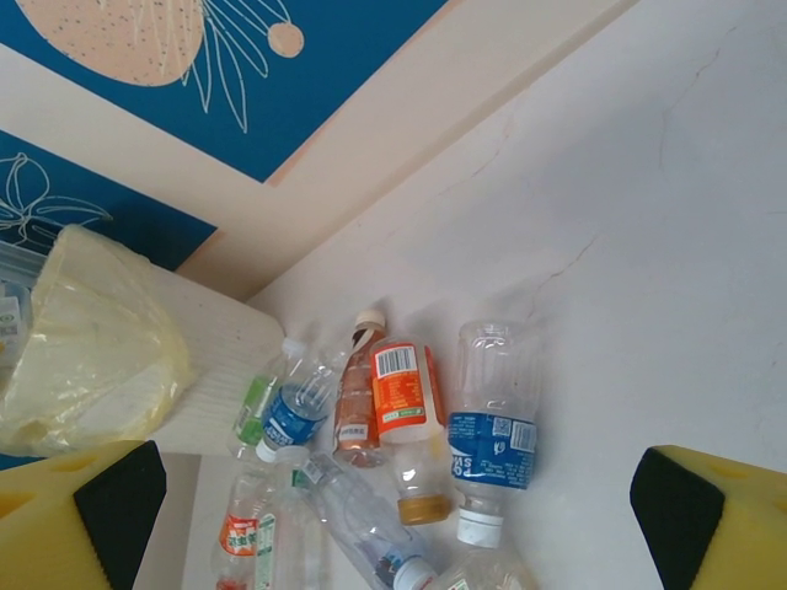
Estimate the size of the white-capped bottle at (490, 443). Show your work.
True size: about 15.8 cm
Edges: (483, 545), (500, 322)
Size in the image = sqrt((500 - 483)^2 + (545 - 322)^2) = 224 px
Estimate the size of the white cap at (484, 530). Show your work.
True size: about 3.0 cm
Edges: (459, 525), (501, 534)
Size in the image = sqrt((501 - 459)^2 + (534 - 525)^2) = 43 px
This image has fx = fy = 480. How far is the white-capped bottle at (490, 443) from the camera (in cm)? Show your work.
Depth = focal length * true size / size in the image = 480 * 15.8 / 224 = 33.9 cm
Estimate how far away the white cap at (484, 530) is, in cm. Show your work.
Depth = focal length * true size / size in the image = 480 * 3.0 / 43 = 33.5 cm
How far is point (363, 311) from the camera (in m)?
0.543
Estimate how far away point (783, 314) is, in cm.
28.1
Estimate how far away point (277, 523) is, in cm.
55.2
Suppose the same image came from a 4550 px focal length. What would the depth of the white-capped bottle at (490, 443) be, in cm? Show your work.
Depth = focal length * true size / size in the image = 4550 * 15.8 / 224 = 320.9 cm
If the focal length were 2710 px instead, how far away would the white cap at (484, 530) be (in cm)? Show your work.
Depth = focal length * true size / size in the image = 2710 * 3.0 / 43 = 189.1 cm
